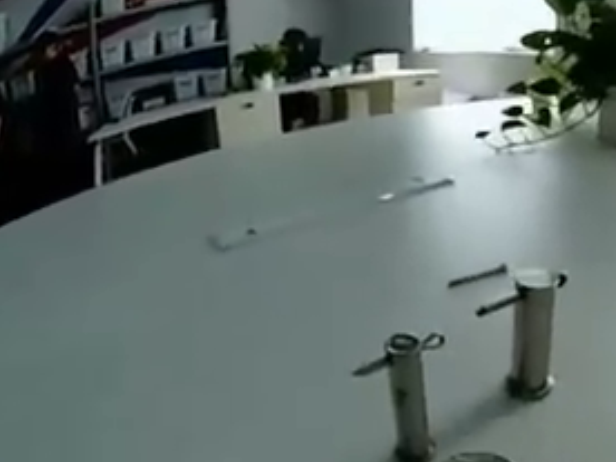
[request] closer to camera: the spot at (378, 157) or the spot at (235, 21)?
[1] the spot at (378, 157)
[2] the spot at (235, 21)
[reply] 1
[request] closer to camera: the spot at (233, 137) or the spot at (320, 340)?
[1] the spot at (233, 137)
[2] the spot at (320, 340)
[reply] 2
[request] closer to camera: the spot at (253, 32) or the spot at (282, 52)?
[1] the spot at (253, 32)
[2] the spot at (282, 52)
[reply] 2
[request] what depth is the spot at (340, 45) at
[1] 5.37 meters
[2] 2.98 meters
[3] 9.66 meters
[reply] 1
